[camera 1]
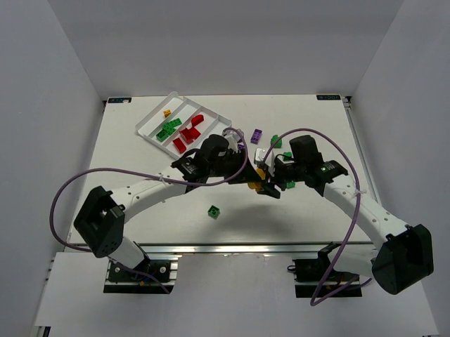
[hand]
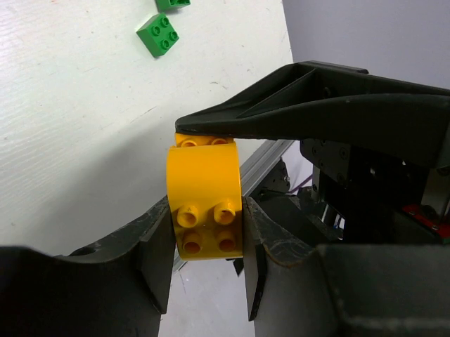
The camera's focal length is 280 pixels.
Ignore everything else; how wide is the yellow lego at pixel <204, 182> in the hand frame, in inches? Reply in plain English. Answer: About 1.3 inches.
